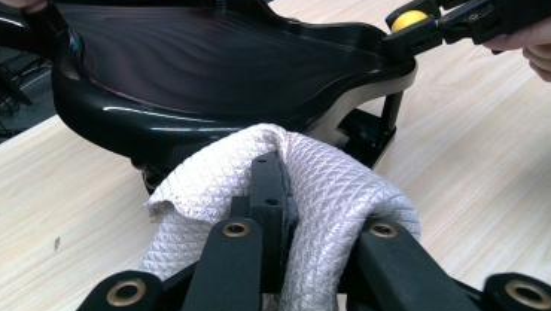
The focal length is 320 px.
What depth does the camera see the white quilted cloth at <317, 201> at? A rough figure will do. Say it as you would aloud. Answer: three inches
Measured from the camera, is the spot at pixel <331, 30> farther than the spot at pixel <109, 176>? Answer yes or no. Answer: no
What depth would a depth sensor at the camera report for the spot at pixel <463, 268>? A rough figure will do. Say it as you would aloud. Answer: eleven inches
